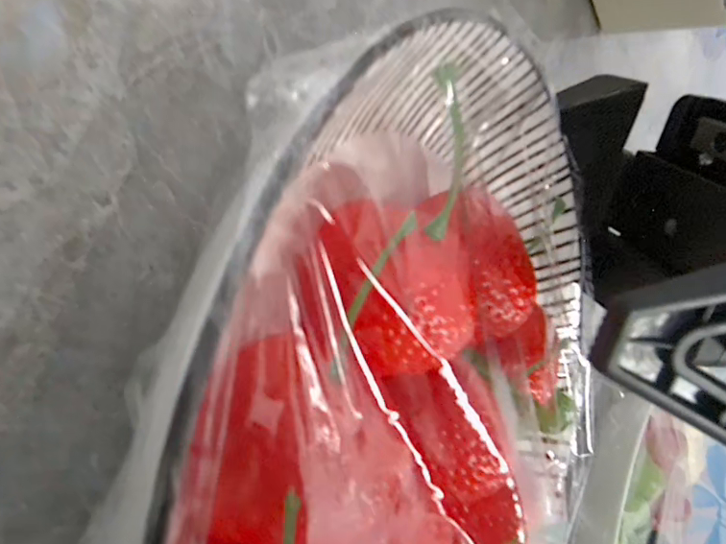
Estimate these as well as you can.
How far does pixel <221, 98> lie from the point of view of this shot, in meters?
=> 0.128 meters.
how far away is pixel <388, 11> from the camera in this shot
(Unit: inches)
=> 7.1 inches.
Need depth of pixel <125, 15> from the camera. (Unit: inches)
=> 4.1 inches.
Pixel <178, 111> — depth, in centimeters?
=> 11.8 centimeters.
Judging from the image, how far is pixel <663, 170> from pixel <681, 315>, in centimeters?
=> 10.4 centimeters.
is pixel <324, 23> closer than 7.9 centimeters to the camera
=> No.
